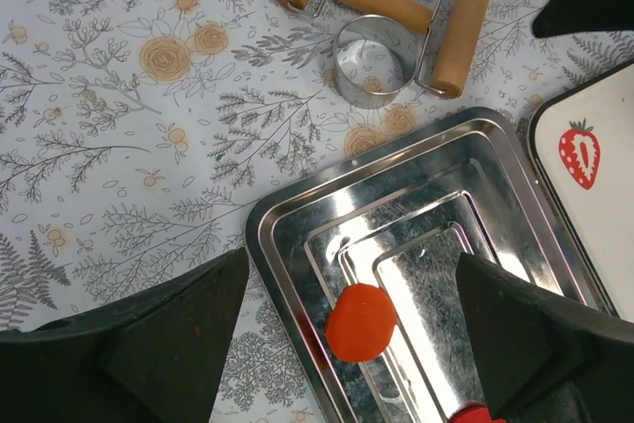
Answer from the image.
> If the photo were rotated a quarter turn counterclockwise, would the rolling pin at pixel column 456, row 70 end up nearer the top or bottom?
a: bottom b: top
b
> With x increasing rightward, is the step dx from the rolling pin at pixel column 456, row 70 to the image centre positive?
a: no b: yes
a
